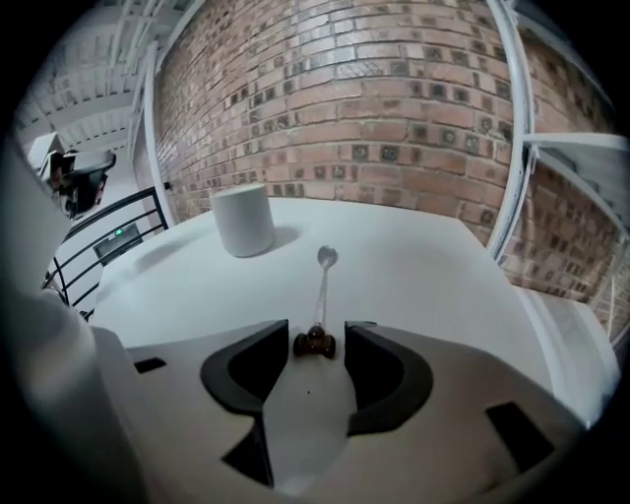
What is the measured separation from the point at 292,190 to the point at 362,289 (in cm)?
48.1

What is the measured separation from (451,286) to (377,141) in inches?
15.46

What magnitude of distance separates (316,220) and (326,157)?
24.6cm

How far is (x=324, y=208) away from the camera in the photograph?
40.4 centimetres

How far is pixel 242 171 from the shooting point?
1.952 feet

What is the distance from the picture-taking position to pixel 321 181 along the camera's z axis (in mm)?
465

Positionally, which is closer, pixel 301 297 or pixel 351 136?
pixel 301 297

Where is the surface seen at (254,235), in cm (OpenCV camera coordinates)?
(-8.5, -1.8, 19.7)

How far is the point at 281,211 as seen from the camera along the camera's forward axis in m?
0.401

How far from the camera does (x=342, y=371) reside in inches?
3.32

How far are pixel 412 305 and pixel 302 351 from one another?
11.0cm

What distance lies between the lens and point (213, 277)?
17.3 cm

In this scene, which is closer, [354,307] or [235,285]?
[354,307]

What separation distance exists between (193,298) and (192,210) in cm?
137.3

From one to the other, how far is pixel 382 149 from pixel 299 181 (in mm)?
289

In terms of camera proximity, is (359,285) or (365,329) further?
(359,285)

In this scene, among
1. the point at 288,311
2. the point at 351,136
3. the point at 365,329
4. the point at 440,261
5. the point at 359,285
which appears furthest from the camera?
the point at 351,136

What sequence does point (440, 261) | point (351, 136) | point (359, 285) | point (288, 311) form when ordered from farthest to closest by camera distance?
point (351, 136), point (440, 261), point (359, 285), point (288, 311)

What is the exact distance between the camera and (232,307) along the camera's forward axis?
13.3 cm

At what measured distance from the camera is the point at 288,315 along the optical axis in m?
0.126

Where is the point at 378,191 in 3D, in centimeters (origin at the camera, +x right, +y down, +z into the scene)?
(18.4, -16.9, 40.1)

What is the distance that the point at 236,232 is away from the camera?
186mm

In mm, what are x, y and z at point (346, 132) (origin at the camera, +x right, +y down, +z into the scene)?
(87, -334, 356)
